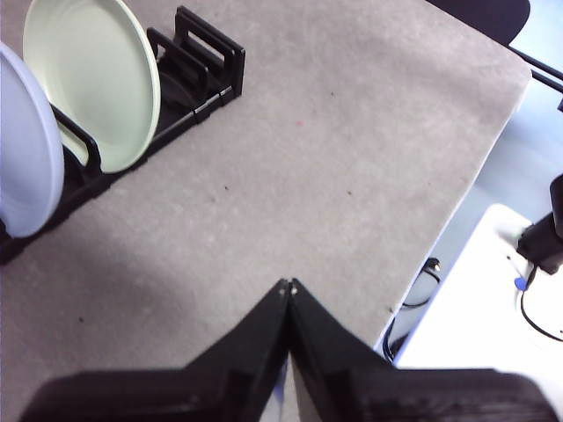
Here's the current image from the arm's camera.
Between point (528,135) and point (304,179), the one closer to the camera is point (304,179).
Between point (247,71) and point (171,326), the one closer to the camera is point (171,326).
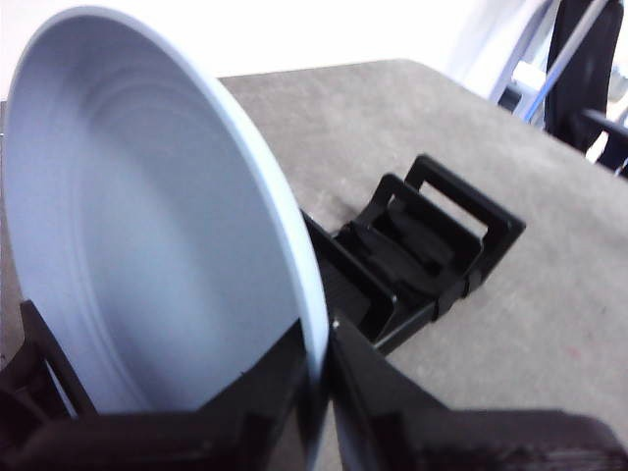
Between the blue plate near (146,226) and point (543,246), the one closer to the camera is the blue plate near (146,226).
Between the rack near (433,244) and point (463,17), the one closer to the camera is the rack near (433,244).
